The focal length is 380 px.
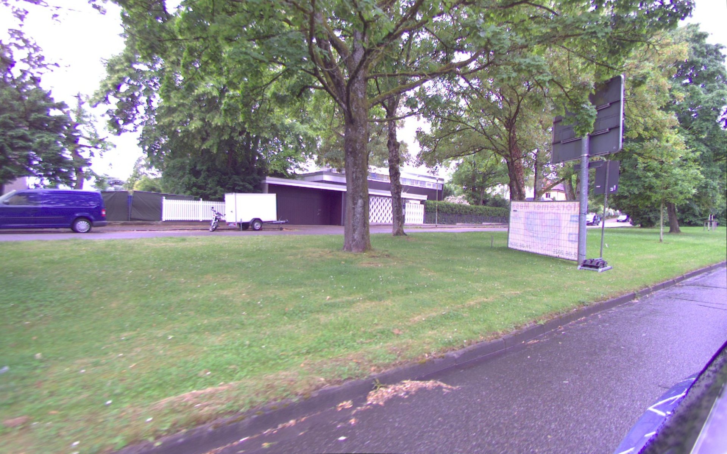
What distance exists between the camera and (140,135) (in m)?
27.0

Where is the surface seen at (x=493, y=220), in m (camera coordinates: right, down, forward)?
(18.18, -0.37, 50.76)

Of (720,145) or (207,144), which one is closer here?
(207,144)

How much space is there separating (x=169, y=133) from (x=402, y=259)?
2185 centimetres

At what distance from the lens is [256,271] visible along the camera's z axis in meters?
7.55

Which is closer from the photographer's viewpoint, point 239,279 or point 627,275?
point 239,279

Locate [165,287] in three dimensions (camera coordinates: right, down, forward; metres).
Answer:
(-3.27, 1.06, 6.37)

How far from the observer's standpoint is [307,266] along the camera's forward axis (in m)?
8.42

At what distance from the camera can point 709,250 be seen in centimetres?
1614

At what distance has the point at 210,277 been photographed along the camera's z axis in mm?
6999

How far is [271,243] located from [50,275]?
603 centimetres

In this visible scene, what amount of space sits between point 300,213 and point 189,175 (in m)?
9.69

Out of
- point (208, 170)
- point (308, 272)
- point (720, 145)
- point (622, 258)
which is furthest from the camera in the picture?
point (720, 145)

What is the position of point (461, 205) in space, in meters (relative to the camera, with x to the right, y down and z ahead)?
(12.35, -1.96, 45.04)

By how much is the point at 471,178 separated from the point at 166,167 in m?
39.5

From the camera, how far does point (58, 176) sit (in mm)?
19736

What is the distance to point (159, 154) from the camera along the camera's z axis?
2495 cm

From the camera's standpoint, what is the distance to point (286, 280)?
7066 millimetres

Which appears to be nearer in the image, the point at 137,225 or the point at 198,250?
the point at 198,250

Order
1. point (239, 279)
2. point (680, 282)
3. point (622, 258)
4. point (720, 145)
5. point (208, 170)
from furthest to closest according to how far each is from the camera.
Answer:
point (720, 145), point (208, 170), point (622, 258), point (680, 282), point (239, 279)

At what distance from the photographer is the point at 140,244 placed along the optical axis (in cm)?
1066

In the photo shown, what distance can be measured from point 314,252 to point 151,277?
13.3 feet

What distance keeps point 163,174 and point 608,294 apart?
984 inches
